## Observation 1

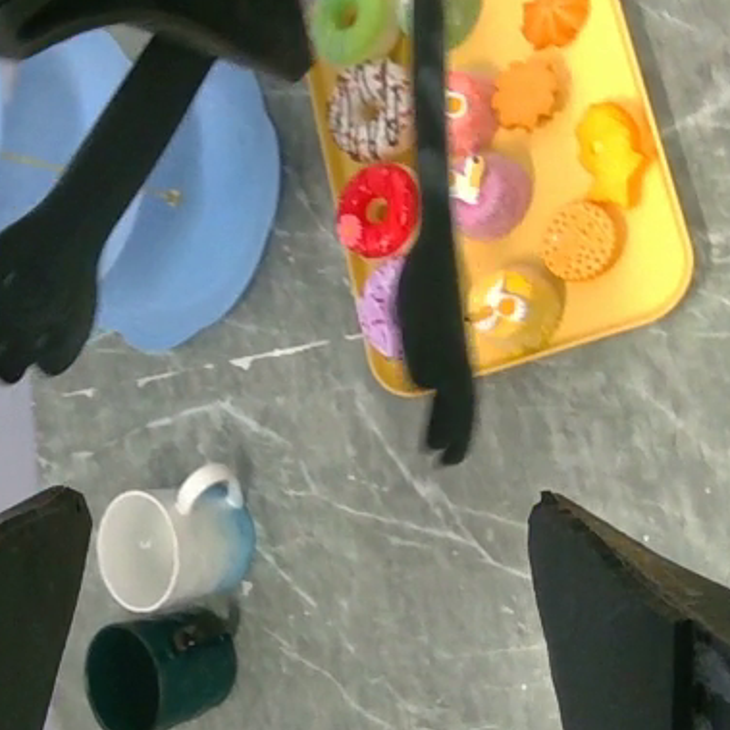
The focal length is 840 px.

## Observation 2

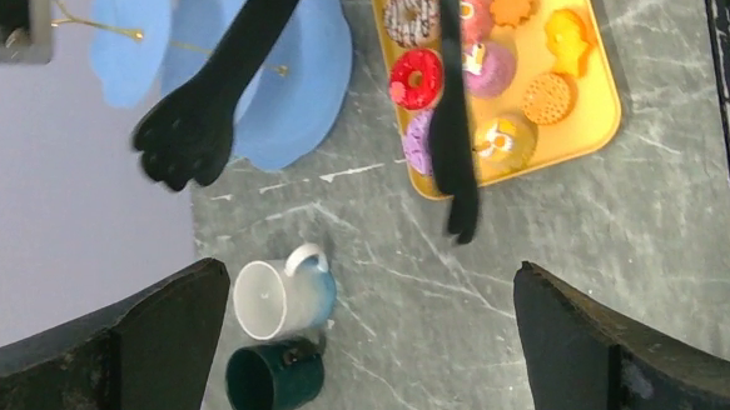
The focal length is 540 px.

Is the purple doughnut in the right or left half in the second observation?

right

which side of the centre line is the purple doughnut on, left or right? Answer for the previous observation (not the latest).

right

